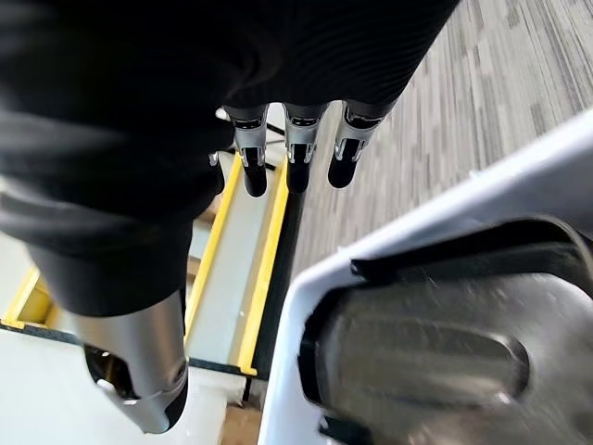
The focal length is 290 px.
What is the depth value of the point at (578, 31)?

Approx. 16.2 inches.

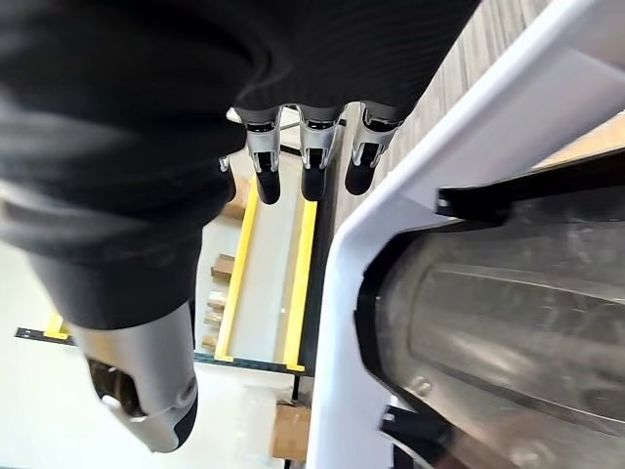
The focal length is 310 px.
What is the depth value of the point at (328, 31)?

Approx. 2.4 inches.

